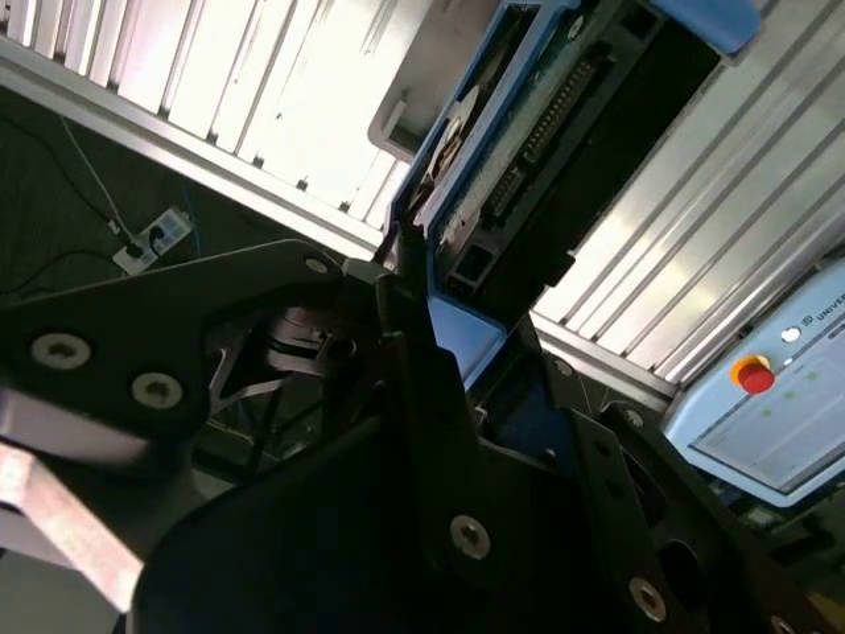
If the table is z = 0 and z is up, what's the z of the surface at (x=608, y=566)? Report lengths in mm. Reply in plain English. The surface at (x=608, y=566) is 392 millimeters above the table.
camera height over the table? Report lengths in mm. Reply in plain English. The camera is 433 millimeters above the table.
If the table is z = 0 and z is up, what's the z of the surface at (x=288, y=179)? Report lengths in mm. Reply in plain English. The surface at (x=288, y=179) is 0 millimeters above the table.
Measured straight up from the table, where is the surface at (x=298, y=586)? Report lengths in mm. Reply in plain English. Measured up from the table, the surface at (x=298, y=586) is at 400 millimeters.
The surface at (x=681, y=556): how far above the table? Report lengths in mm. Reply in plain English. Relative to the table, the height of the surface at (x=681, y=556) is 378 millimeters.
